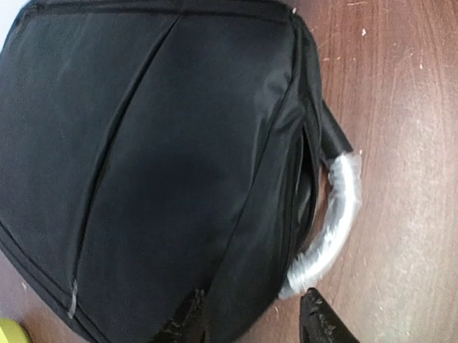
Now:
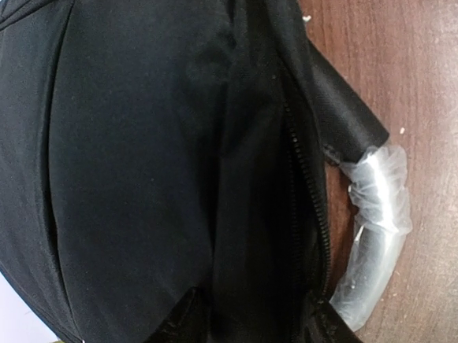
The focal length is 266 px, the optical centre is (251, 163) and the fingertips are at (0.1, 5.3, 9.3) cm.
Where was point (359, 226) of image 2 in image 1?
[332, 198]
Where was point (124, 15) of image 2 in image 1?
[220, 46]
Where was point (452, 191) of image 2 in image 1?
[387, 189]
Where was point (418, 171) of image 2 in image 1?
[368, 176]
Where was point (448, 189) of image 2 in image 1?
[385, 188]
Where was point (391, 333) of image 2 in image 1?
[347, 287]
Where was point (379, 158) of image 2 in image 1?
[347, 158]
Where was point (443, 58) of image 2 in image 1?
[388, 117]
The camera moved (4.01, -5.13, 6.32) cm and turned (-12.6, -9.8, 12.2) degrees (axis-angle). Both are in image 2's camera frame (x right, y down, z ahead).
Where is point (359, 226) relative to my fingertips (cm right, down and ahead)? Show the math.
Same point in image 1: (332, 198)
Lens distortion: large, but it has little effect on this depth
Corrected for the turn = (332, 198) rotated by (12.6, 9.8, -12.2) degrees = (385, 116)
Parallax in y = 116 − 226 = -110 px
Pixels from centre = 116 − 163 = -47 px
Depth = (focal length × move down − pixels from centre × move ahead) ÷ parallax = (266 × (-5.13) − (-47) × 6.32) ÷ (-110) = (-1364.58 − (-297.04)) ÷ (-110) = -1067.54 ÷ (-110) = 9.7 cm
Right of the camera ≈ 4.3 cm
Down from the camera ≈ 2.5 cm
From the fingertips = (right, down, depth) − fingertips = (4.3, 2.5, 9.7) − (0.1, 5.3, 9.3) = (4.2, -2.8, 0.4) cm
Would closing now pinch that exact spot? no
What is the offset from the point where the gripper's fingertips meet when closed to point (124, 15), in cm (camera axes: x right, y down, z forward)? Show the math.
Same point in image 1: (220, 46)
Lens distortion: too large to triangulate
Estimated depth ≈ 10.1 cm
Right of the camera ≈ -5.9 cm
Down from the camera ≈ -6.9 cm
From the fingertips = (right, down, depth) − fingertips = (-5.9, -6.9, 10.1) − (0.1, 5.3, 9.3) = (-6.0, -12.2, 0.8) cm
Would closing now pinch that exact spot? no
